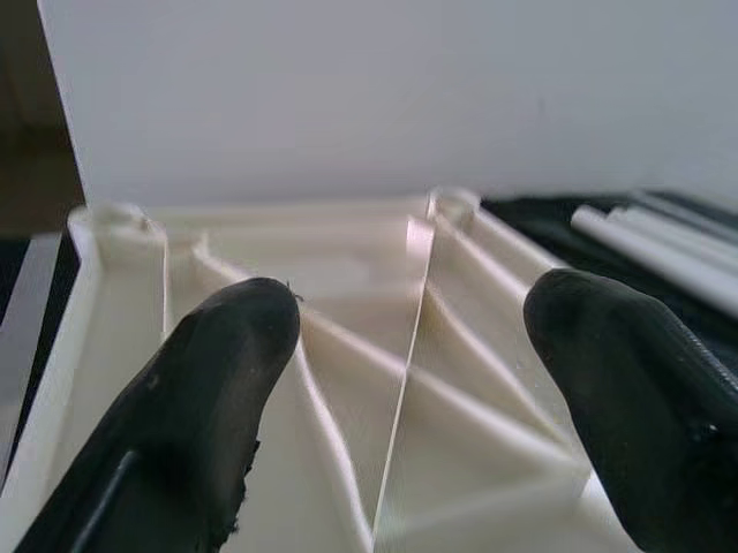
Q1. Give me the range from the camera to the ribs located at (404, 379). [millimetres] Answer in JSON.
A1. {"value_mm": 263}

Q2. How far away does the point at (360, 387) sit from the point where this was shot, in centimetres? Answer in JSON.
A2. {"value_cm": 26.0}

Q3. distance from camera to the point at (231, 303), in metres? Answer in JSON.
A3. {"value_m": 0.082}

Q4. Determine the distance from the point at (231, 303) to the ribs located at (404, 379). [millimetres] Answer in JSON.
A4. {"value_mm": 193}

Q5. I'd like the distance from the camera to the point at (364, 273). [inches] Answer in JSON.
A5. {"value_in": 15.9}

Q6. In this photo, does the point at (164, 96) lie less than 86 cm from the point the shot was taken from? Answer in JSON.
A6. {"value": true}

